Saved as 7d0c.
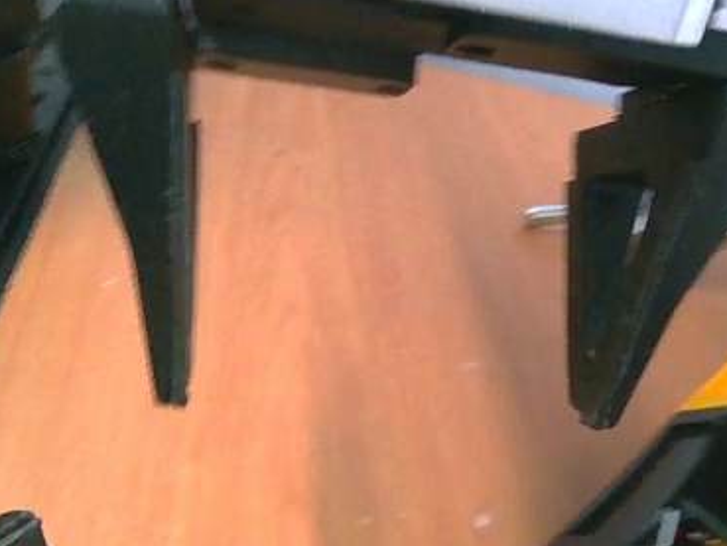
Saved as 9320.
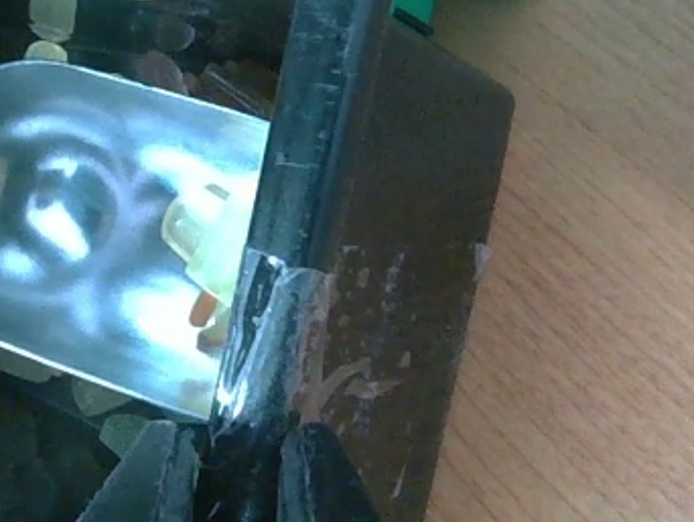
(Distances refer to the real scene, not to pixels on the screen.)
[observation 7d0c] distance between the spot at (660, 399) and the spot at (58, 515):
0.291 m
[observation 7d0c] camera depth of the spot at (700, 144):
0.150 m
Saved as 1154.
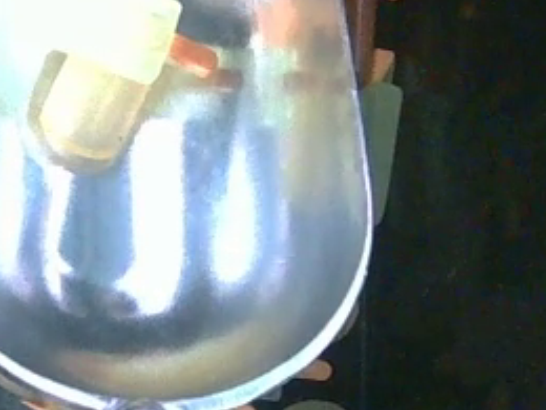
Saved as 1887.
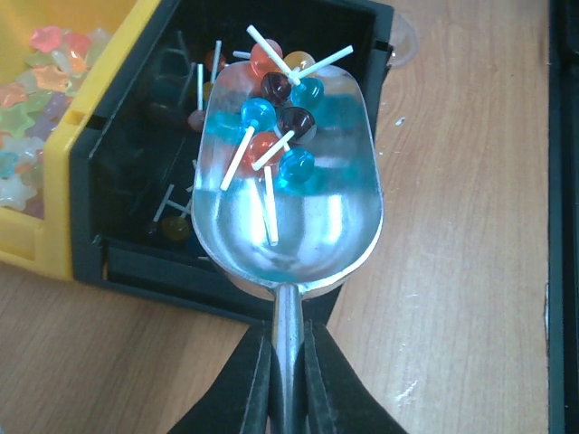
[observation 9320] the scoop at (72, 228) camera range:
0.161 m
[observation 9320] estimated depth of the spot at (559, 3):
0.154 m
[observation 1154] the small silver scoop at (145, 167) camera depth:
0.107 m
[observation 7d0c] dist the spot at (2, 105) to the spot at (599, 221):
0.316 m
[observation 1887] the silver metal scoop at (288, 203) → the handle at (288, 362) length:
0.065 m
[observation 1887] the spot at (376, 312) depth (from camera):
0.204 m
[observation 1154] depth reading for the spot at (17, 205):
0.100 m
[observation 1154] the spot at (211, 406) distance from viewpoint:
0.089 m
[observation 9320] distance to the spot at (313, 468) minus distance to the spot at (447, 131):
-0.046 m
